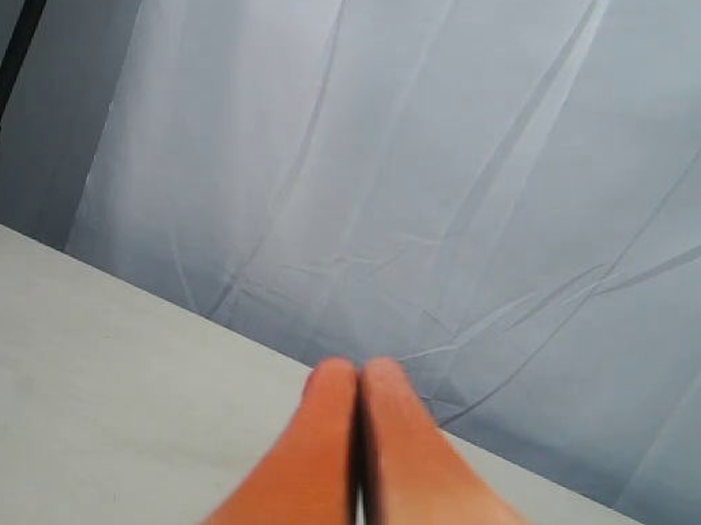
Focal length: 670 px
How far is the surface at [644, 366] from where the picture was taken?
74.8 centimeters
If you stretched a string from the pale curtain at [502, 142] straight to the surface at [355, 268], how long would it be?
20.8 centimeters
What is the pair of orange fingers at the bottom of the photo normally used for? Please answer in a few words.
Grasping and holding objects
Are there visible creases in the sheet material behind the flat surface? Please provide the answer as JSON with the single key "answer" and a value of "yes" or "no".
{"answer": "yes"}
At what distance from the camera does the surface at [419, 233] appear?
72.4 centimeters
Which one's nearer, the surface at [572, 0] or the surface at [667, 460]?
the surface at [572, 0]
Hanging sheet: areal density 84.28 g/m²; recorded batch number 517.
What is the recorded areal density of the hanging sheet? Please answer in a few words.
84.28 g/m²
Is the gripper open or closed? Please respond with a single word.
Closed
